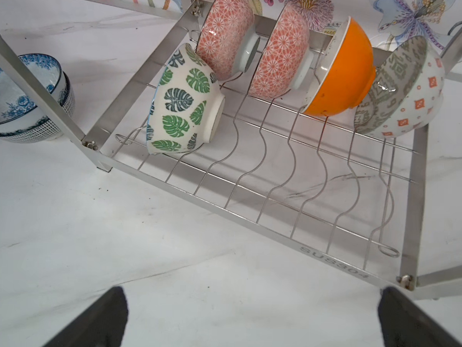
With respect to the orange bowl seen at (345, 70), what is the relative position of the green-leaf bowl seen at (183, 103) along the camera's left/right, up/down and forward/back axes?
left 0.162 meters / down 0.037 meters / back 0.026 meters
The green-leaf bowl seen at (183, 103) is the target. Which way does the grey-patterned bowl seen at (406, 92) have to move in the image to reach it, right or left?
left
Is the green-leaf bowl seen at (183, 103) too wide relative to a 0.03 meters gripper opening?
yes
